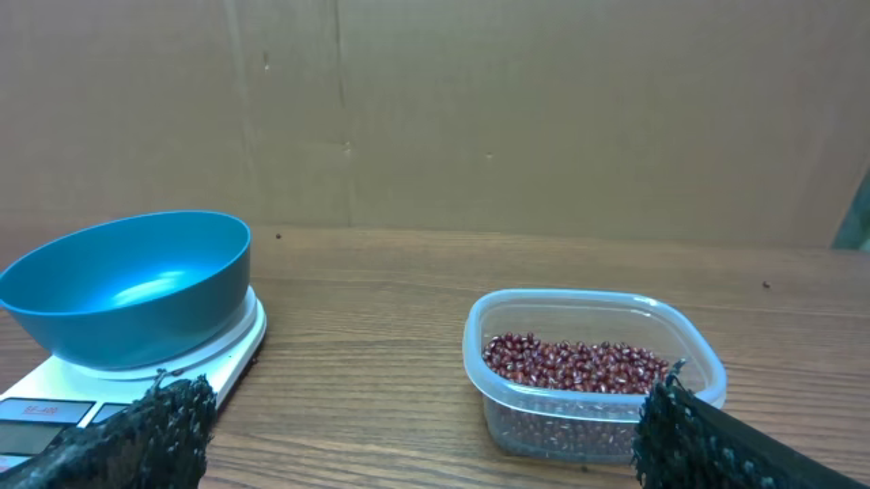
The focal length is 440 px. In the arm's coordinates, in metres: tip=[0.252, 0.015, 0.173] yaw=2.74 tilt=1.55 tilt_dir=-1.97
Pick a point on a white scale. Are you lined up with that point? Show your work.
White scale: at (68, 395)
Spot straight below the gripper: below the image
Gap right in the image: about -0.259 m
Gap up in the image: about 0.159 m
Image right, in the arm's axes = (cos(yaw), sin(yaw)) = (cos(2.74), sin(2.74)) = (-0.920, 0.391)
Image up, in the arm's axes = (-sin(yaw), cos(yaw)) = (-0.391, -0.920)
Move = gap right * image right + gap up * image up = -0.259 * (-0.920, 0.391) + 0.159 * (-0.391, -0.920) = (0.176, -0.248) m
New position = tip + move = (0.252, 0.015) + (0.176, -0.248) = (0.428, -0.233) m
Length of the move = sqrt(0.176^2 + (-0.248)^2) = 0.304 m
Lined up (within 0.02 m)? 0.304 >= 0.02, so no
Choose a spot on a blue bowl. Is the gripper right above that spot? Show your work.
Blue bowl: at (103, 325)
Spot straight below the gripper: below the image
Gap right in the image: about -0.208 m
Gap up in the image: about 0.154 m
Image right, in the arm's axes = (cos(yaw), sin(yaw)) = (cos(2.74), sin(2.74)) = (-0.920, 0.391)
Image up, in the arm's axes = (-sin(yaw), cos(yaw)) = (-0.391, -0.920)
Move = gap right * image right + gap up * image up = -0.208 * (-0.920, 0.391) + 0.154 * (-0.391, -0.920) = (0.131, -0.223) m
New position = tip + move = (0.252, 0.015) + (0.131, -0.223) = (0.383, -0.208) m
Length of the move = sqrt(0.131^2 + (-0.223)^2) = 0.259 m
Lined up (within 0.02 m)? 0.259 >= 0.02, so no
